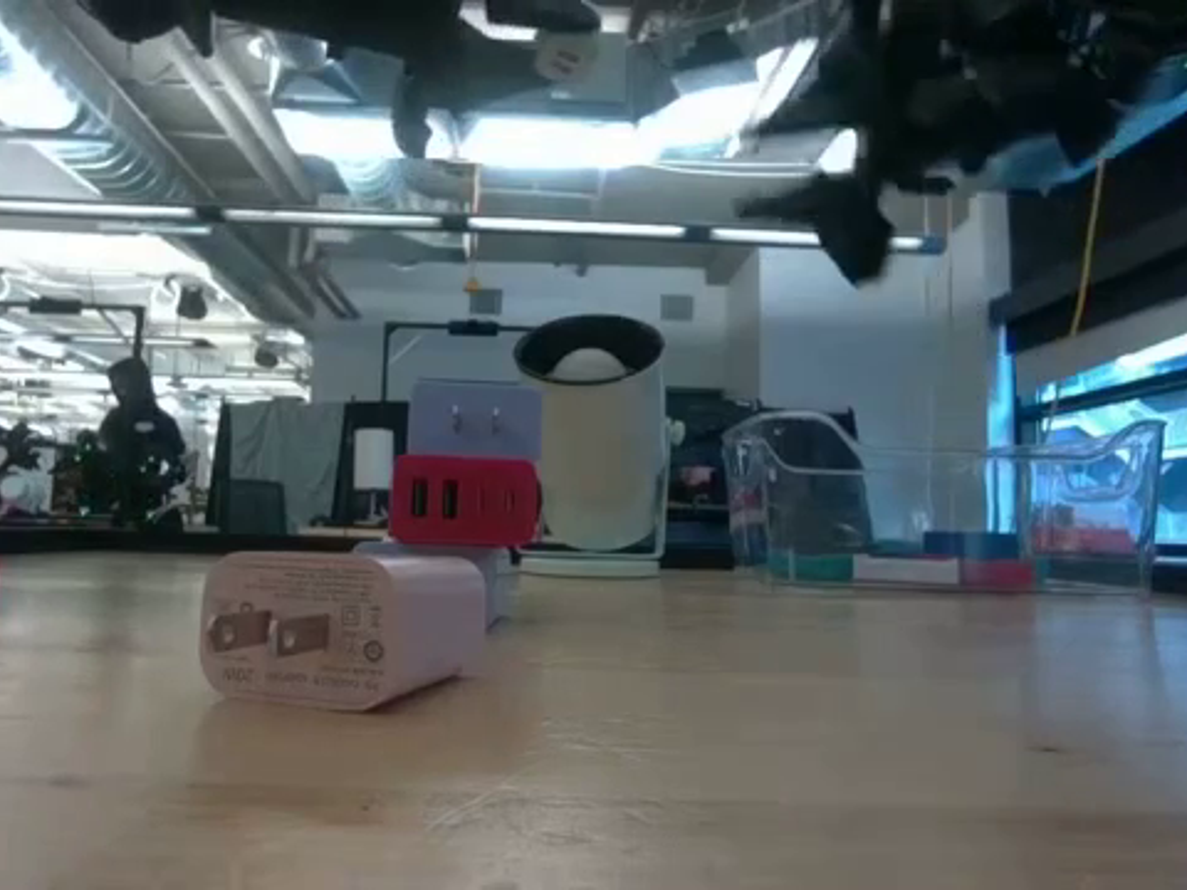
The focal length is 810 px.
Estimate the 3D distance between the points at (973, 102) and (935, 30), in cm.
7.2
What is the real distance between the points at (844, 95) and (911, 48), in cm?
3.9
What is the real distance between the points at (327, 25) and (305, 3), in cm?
1.5
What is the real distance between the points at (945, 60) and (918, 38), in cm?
9.4
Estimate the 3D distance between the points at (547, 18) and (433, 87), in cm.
7.8
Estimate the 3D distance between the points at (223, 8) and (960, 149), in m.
0.409
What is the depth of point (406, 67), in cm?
44.8
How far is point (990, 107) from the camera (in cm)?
44.9
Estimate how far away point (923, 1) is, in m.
0.392
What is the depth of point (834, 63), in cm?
45.2
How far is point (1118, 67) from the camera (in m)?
0.456
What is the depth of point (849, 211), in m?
0.494
